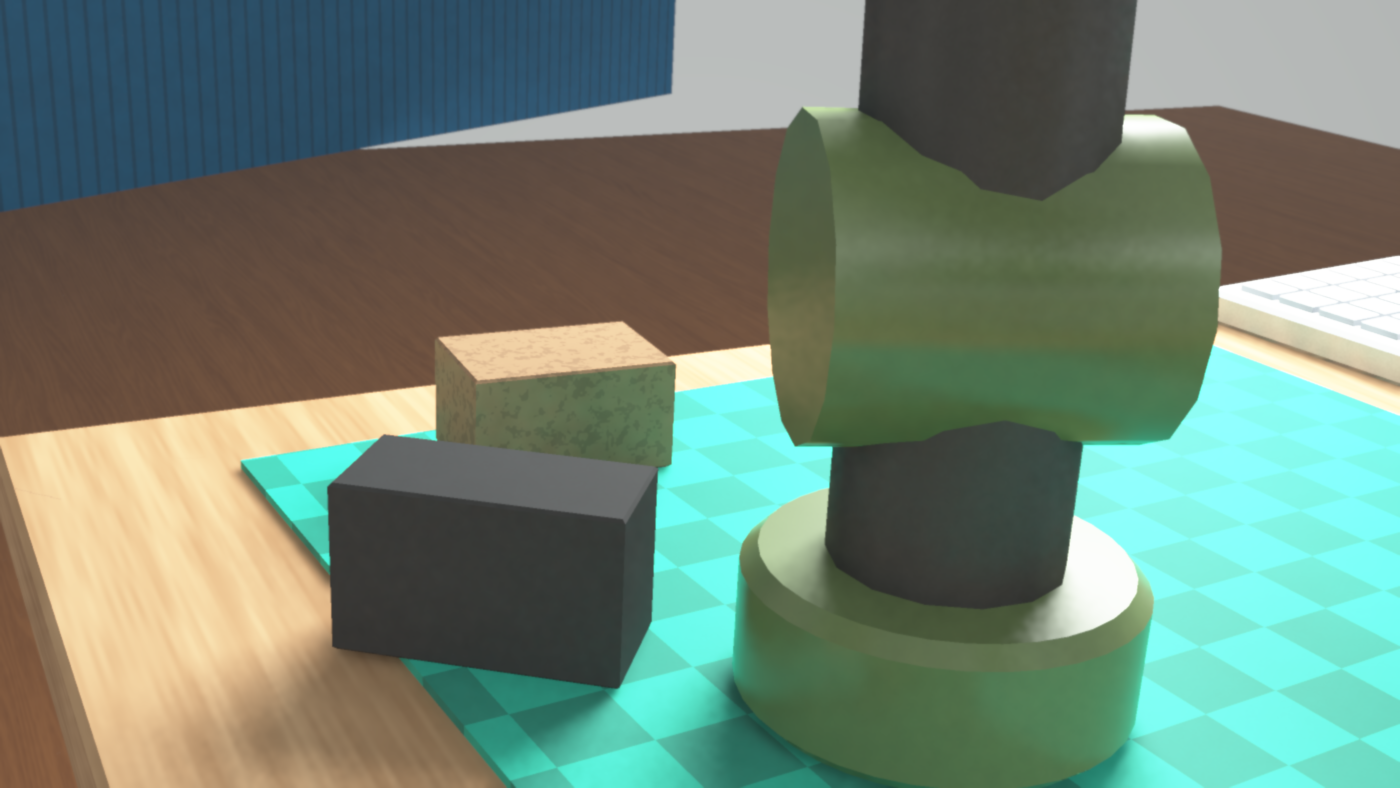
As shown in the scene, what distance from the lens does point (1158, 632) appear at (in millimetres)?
405

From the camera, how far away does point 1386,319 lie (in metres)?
0.630

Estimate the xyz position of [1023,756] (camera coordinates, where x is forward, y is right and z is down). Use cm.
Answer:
(32.7, 6.5, 7.3)

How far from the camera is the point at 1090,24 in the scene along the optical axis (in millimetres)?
303

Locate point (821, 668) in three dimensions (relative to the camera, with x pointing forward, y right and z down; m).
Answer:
(0.331, 0.025, 0.056)

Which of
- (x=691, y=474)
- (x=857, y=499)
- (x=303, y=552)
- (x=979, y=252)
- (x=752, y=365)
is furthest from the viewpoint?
(x=752, y=365)

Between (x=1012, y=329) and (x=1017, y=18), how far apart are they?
0.057 metres

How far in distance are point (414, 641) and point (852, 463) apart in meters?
0.111

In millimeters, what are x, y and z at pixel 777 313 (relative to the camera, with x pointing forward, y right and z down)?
(357, 17, -18)

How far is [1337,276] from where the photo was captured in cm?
68.8

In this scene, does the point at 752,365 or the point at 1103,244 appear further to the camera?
the point at 752,365

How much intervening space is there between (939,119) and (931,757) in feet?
0.415

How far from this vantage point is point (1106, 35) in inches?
12.02

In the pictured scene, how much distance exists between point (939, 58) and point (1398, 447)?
0.309 m

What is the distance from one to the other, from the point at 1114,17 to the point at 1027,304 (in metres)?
0.056

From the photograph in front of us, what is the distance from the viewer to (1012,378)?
1.024 feet

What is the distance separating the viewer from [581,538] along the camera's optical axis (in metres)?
0.355

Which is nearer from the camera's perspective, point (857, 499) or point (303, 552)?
point (857, 499)

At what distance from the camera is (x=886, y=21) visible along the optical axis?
1.025ft

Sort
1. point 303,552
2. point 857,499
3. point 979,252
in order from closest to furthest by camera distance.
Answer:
point 979,252 → point 857,499 → point 303,552

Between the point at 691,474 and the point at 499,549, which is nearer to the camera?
the point at 499,549

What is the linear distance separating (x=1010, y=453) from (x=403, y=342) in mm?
2864

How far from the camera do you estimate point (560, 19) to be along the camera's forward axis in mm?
5369
